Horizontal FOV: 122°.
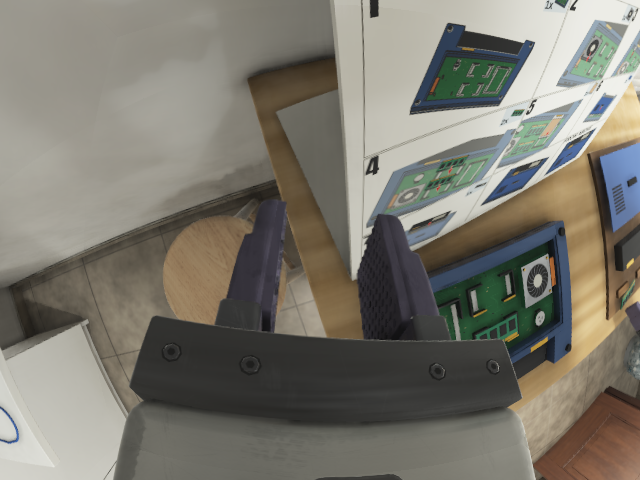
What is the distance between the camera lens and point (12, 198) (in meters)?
0.27

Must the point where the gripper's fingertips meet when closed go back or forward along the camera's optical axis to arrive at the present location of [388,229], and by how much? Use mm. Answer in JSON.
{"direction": "back", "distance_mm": 18}

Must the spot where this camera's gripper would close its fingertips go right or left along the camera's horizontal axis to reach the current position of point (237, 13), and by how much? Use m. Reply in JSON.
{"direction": "left", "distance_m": 0.067}

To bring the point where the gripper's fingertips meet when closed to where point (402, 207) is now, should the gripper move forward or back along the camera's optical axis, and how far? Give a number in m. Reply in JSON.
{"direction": "forward", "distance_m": 0.074}

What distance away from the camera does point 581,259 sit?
0.35 m

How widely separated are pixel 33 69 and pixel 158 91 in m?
0.14

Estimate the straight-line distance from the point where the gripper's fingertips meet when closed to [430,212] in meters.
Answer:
0.14

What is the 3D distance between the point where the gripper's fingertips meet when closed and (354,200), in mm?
48

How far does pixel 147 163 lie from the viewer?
0.43m

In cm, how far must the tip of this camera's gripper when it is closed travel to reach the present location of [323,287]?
18.1

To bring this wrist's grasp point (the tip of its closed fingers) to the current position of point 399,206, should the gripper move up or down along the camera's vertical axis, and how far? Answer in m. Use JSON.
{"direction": "up", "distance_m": 0.024}

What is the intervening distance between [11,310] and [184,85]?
1538mm

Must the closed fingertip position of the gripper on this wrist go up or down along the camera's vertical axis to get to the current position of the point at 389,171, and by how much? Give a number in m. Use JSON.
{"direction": "up", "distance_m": 0.038}

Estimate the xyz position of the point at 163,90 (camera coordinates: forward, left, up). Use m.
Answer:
(0.251, 0.160, 0.153)

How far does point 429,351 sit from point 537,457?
2.51 m

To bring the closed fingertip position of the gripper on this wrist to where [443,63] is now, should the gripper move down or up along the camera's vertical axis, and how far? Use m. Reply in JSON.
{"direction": "up", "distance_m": 0.075}

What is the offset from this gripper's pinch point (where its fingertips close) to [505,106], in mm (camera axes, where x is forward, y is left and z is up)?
(16, -112, 83)

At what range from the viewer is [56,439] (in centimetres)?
54.5

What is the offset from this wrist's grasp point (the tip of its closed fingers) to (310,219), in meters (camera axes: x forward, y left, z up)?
(0.171, 0.012, 0.021)

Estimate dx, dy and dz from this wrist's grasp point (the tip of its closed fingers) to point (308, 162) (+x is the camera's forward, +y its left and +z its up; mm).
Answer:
(165, 14, 79)
